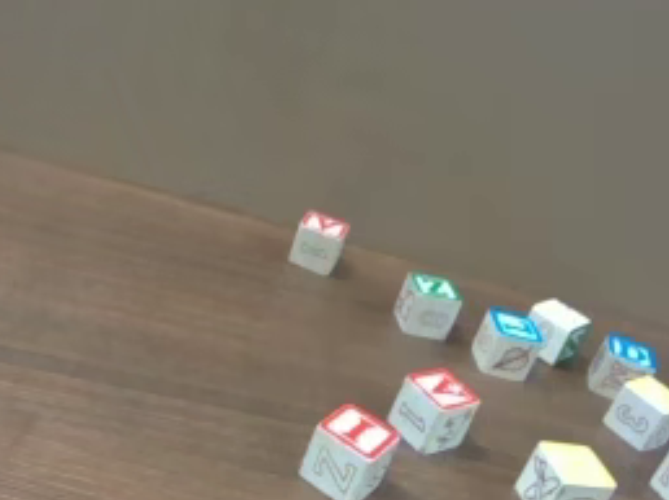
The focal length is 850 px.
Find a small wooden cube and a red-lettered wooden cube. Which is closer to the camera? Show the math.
Small wooden cube: pixel (436, 405), depth ≈ 41.8 cm
Red-lettered wooden cube: pixel (351, 449), depth ≈ 36.7 cm
Comparison: 36.7 < 41.8
Closer: red-lettered wooden cube
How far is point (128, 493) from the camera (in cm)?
34.6
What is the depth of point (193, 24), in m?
0.560
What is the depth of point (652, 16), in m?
0.543
